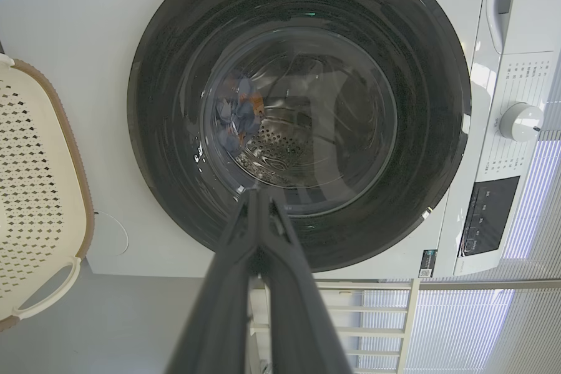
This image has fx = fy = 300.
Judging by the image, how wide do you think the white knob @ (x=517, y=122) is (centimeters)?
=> 5.3
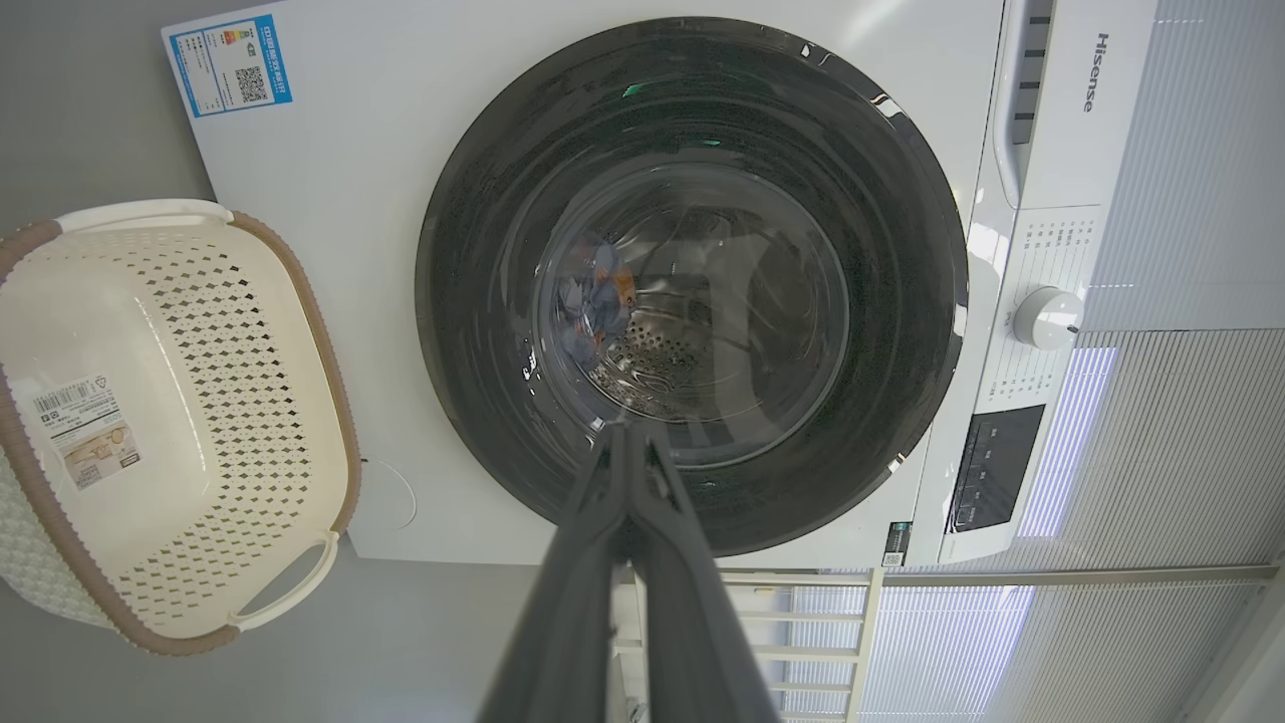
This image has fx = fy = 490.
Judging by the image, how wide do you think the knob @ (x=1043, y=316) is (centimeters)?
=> 5.2
